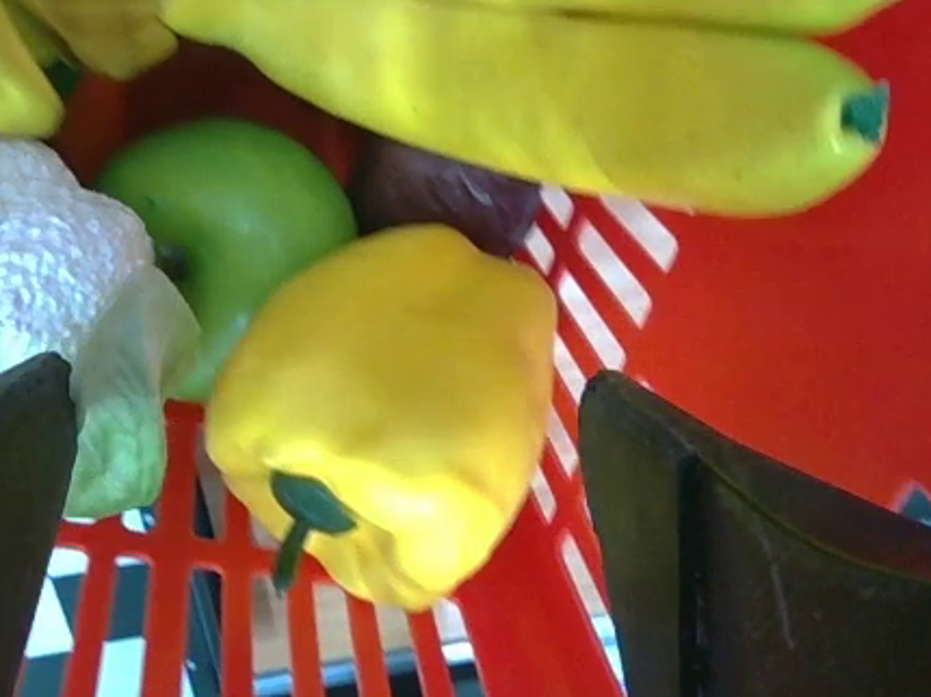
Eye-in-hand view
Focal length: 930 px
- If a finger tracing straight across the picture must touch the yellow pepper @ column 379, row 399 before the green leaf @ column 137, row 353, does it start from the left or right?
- right
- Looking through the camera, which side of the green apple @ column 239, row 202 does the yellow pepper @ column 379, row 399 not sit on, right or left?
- left
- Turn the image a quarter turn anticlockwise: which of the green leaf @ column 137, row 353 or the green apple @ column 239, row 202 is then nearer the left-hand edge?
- the green apple
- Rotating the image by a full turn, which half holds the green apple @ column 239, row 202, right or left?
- left
